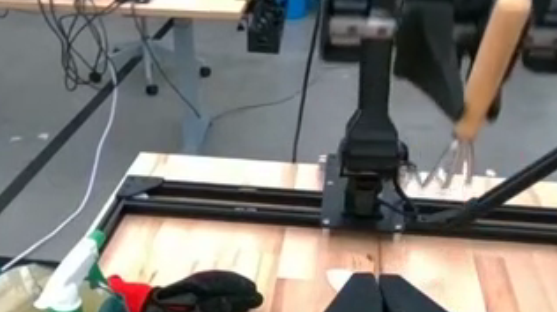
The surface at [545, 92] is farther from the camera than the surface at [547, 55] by 10.3 ft.
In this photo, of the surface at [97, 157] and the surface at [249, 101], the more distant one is the surface at [249, 101].
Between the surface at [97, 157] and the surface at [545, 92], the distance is 8.8 ft.
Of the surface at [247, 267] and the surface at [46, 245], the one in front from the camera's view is the surface at [247, 267].
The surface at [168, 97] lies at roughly 11.0 ft from the camera.
